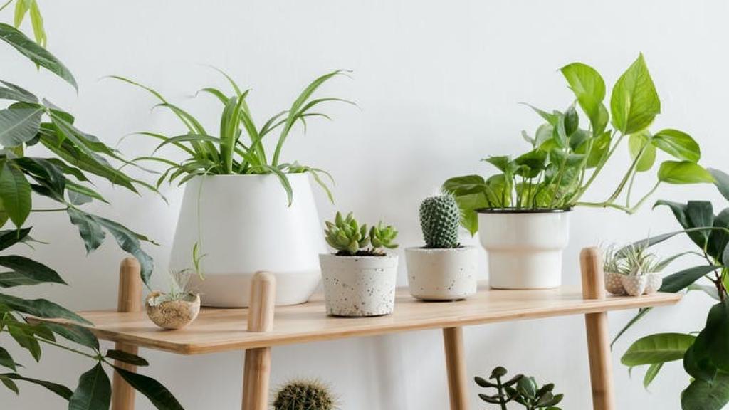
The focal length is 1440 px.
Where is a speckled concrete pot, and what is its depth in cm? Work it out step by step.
Location: (359, 285)
Edges: (324, 282), (394, 287)
Apparent size = sqrt((394 - 324)^2 + (287 - 282)^2) = 70 px
Physical size: about 8.4 cm
Distance = focal length * physical size / apparent size = 1440 * 8.4 / 70 = 172.8 cm
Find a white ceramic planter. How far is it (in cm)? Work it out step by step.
Location: (250, 236)
Edges: (177, 223), (324, 251)
Apparent size = sqrt((324 - 177)^2 + (251 - 223)^2) = 150 px
Physical size: about 18.4 cm
Distance = focal length * physical size / apparent size = 1440 * 18.4 / 150 = 176.6 cm
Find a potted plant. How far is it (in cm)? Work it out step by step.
Location: (570, 173)
Edges: (485, 247), (660, 100)
Apparent size = sqrt((660 - 485)^2 + (247 - 100)^2) = 229 px
Physical size: about 32.9 cm
Distance = focal length * physical size / apparent size = 1440 * 32.9 / 229 = 206.9 cm
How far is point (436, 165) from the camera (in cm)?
218.6
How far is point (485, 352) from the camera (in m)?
2.26
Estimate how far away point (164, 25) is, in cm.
192.1
